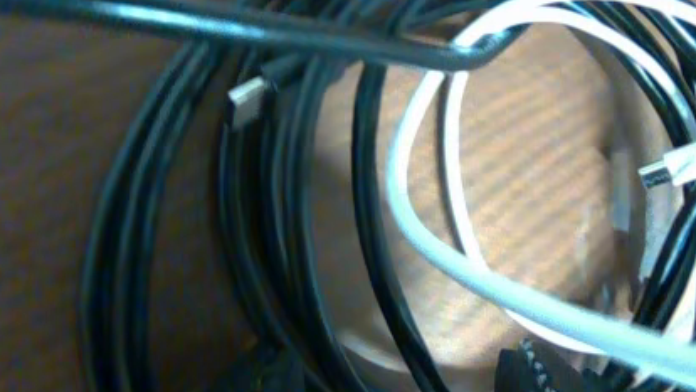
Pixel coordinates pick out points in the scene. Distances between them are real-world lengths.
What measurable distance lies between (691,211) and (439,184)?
2.46 inches

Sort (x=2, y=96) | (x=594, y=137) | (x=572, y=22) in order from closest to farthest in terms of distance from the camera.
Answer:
1. (x=2, y=96)
2. (x=572, y=22)
3. (x=594, y=137)

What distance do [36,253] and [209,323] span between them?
1.15 inches

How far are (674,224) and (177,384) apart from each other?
4.50 inches

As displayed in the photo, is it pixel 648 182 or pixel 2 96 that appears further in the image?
pixel 648 182

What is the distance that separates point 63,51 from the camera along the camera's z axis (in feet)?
0.30

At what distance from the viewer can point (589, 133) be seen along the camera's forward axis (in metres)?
0.14

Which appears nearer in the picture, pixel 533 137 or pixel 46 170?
pixel 46 170

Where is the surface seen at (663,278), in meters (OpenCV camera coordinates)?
(0.077, 0.020, 0.126)

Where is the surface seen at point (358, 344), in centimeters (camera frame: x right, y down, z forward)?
(0.3, 3.0, 11.2)

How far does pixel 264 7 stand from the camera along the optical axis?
0.10m

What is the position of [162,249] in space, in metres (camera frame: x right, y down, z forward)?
(-0.031, 0.009, 0.096)

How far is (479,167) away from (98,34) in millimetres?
82

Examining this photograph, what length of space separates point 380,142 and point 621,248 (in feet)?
0.27

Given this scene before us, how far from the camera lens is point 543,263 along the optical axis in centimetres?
13.5

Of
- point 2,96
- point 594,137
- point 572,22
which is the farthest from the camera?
point 594,137

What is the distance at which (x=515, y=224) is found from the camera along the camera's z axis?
131 millimetres

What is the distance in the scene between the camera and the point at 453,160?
12.2 cm

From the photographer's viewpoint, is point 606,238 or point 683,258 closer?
point 683,258

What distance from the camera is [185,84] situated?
0.10m

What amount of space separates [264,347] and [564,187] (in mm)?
90

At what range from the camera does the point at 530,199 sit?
13.4 centimetres

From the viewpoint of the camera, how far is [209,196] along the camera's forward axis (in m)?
0.10
